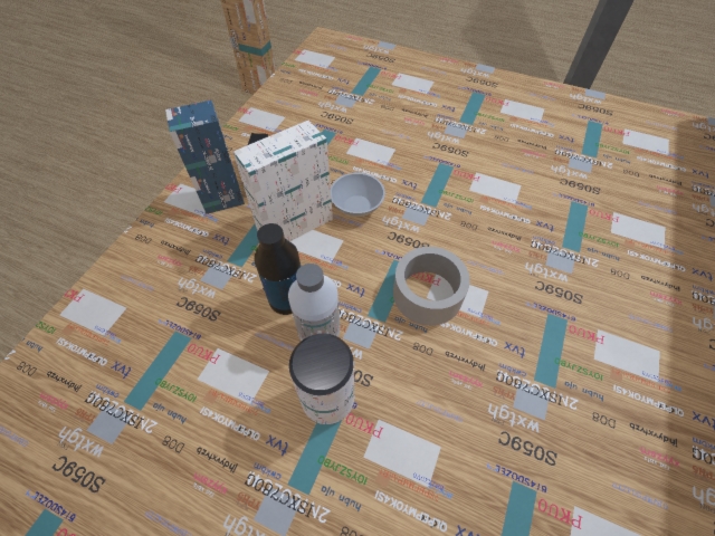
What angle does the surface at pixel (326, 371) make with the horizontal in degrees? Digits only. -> 0
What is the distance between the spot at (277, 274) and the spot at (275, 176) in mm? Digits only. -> 132
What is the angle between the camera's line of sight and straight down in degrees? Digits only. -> 34
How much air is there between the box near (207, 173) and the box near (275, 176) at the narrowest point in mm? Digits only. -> 64
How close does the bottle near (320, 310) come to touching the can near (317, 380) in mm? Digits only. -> 34
